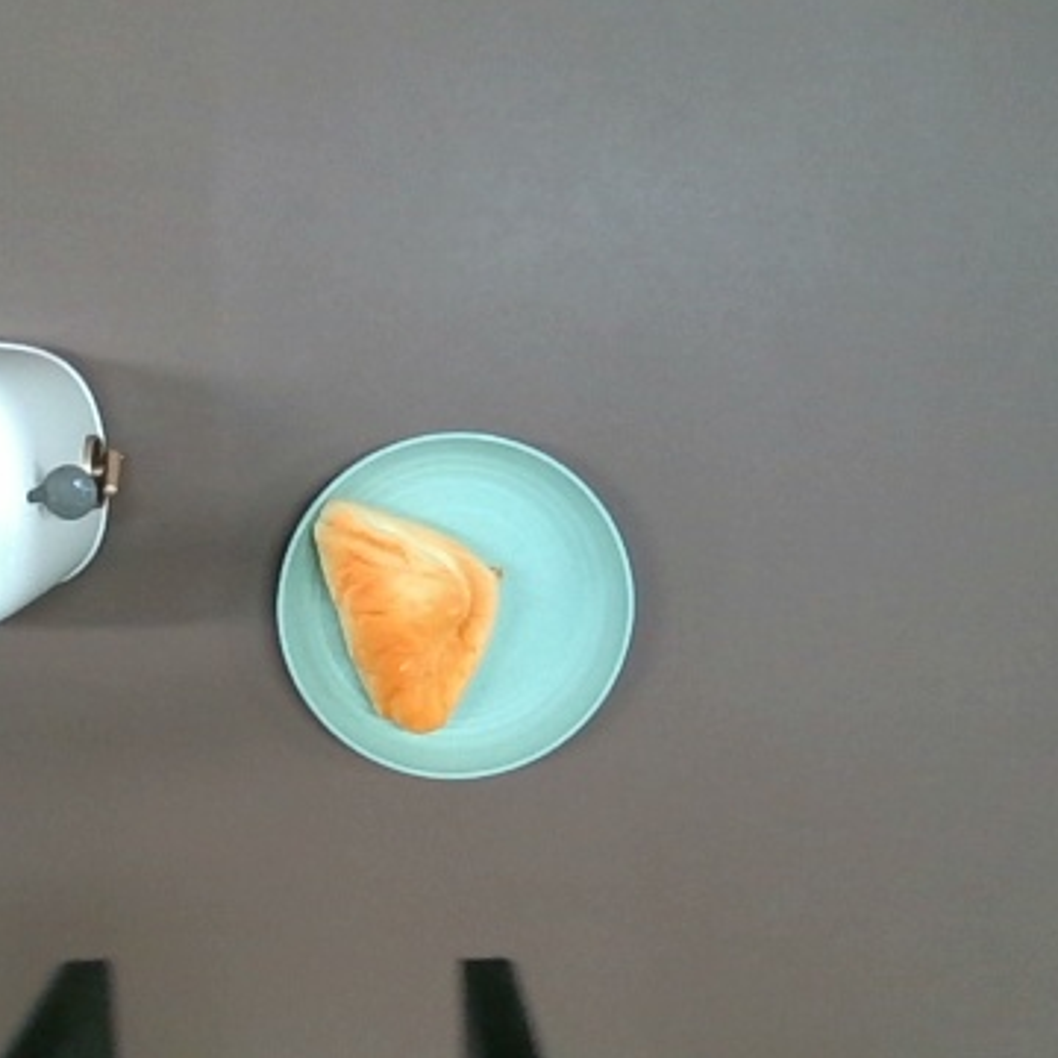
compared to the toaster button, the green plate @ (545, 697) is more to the right in this shot.
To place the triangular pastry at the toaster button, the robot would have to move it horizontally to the left in the image.
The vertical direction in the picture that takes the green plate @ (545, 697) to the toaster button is up.
